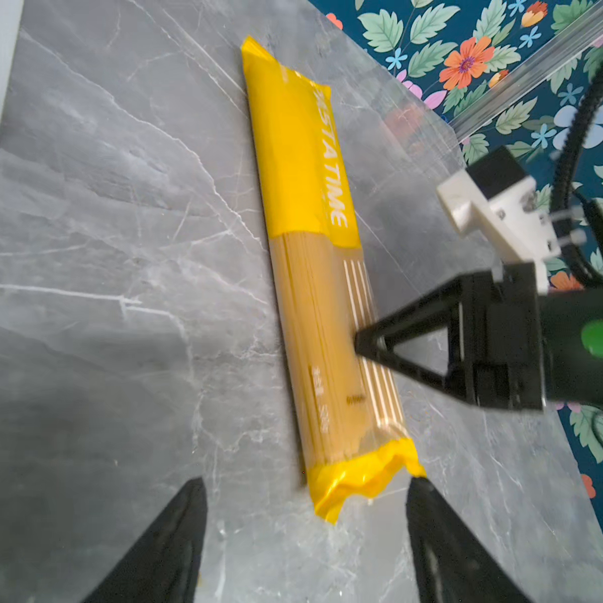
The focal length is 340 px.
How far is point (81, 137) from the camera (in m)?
0.169
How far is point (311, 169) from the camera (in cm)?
23.6
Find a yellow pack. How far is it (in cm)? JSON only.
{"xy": [358, 446], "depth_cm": 18.8}
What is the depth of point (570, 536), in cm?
37.9
